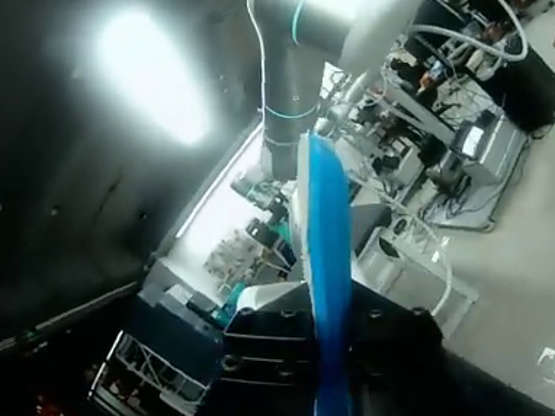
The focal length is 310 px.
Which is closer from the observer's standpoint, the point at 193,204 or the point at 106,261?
the point at 106,261

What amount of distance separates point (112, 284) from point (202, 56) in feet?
12.132

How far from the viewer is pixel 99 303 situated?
4.062 metres

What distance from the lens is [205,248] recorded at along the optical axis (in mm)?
4781

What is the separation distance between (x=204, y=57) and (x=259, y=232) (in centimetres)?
262.4

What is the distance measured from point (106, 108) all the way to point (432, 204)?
2769 mm

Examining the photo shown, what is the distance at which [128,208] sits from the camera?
3.605m

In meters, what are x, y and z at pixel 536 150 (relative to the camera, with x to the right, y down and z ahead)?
(1.544, -0.295, 1.337)

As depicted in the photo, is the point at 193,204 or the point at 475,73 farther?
the point at 193,204

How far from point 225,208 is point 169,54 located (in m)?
2.994

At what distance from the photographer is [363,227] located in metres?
1.297

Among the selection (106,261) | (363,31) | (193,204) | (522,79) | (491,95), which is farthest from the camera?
(193,204)

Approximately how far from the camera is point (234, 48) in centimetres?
307.5

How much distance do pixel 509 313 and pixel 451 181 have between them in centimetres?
118.9

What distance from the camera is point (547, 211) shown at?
1.052 metres

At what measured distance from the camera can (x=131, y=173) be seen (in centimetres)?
318.9

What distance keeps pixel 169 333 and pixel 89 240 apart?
2139 mm

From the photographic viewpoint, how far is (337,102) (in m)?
1.518

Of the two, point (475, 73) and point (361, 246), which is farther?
point (475, 73)

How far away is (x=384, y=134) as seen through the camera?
3050mm

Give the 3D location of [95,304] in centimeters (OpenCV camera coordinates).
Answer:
(-284.4, 155.5, 396.5)

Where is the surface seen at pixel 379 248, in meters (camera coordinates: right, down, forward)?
(0.426, 0.177, 1.244)

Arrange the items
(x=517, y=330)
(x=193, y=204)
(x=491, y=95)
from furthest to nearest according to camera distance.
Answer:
(x=193, y=204) > (x=491, y=95) > (x=517, y=330)
